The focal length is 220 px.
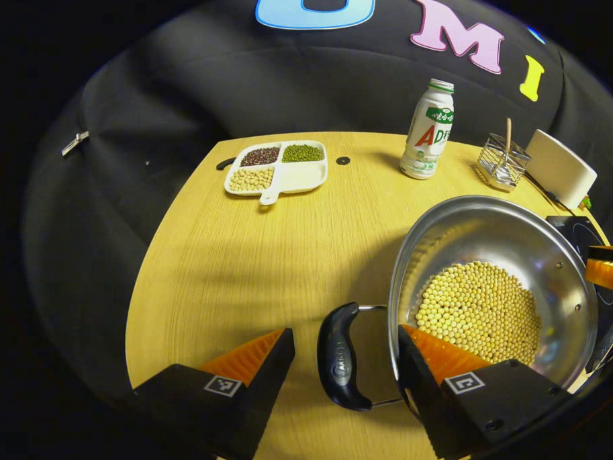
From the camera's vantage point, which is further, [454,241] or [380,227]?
[380,227]

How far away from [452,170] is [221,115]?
1.808 ft

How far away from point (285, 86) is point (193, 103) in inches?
9.15

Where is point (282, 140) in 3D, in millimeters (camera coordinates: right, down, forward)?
(-62, -235, 457)

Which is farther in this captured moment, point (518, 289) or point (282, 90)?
point (282, 90)

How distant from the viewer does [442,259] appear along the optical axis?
0.195m

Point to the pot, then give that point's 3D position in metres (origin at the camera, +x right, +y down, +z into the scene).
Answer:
[492,287], at (0.212, 0.075, 0.170)

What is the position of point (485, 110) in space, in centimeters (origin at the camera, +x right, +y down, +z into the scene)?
(49.7, -41.5, 36.3)

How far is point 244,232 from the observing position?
268 mm

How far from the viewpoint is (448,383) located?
50 millimetres

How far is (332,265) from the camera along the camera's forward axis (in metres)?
0.225

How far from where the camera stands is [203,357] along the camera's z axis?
0.524 ft

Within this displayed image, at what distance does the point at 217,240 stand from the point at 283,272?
4.14 inches

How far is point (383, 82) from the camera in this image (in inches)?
15.60

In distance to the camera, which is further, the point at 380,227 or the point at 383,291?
the point at 380,227

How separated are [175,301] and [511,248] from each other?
41.7 centimetres

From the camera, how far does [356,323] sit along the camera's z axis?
0.583ft

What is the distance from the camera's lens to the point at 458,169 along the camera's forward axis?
354 millimetres
